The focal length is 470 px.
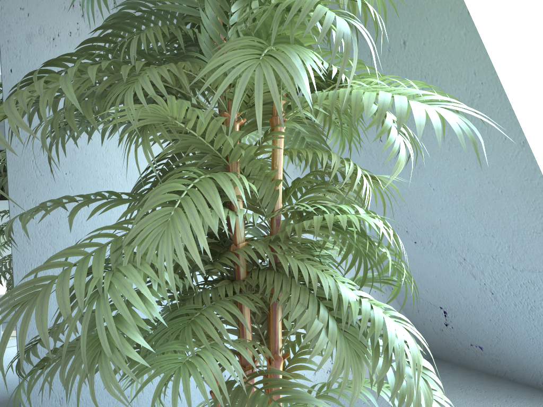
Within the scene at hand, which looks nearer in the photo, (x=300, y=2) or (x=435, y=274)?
(x=300, y=2)

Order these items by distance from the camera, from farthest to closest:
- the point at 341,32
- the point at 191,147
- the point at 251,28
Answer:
the point at 191,147 > the point at 251,28 > the point at 341,32

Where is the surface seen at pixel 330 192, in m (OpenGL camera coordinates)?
(0.14, 0.03, -1.12)

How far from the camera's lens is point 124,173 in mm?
1913

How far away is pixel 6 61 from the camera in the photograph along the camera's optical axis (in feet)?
5.57

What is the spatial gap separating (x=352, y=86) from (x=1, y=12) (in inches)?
54.6

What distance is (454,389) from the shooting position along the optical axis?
242cm

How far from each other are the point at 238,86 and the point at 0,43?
151 centimetres

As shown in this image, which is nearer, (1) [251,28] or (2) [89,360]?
(2) [89,360]

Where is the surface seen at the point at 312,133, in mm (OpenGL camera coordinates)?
(104, 180, -1204)

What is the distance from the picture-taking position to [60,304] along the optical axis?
633mm

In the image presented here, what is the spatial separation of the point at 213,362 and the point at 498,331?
6.54ft

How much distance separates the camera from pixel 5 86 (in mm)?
1691

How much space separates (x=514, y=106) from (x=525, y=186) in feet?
1.02

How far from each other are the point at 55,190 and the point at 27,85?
37.2 inches

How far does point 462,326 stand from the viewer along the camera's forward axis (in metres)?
2.45

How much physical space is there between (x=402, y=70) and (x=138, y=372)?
1286 millimetres

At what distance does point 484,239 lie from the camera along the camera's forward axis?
1.91 meters

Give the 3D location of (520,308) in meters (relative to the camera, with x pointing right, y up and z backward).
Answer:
(1.08, -0.45, -2.04)

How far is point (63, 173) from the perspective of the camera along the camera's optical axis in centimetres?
179

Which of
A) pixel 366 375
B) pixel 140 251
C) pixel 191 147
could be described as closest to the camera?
pixel 140 251

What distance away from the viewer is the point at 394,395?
0.84m
